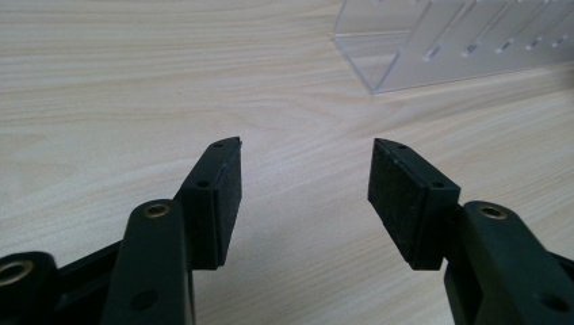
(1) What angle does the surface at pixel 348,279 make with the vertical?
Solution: 90°
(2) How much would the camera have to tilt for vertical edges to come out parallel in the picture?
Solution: 55°
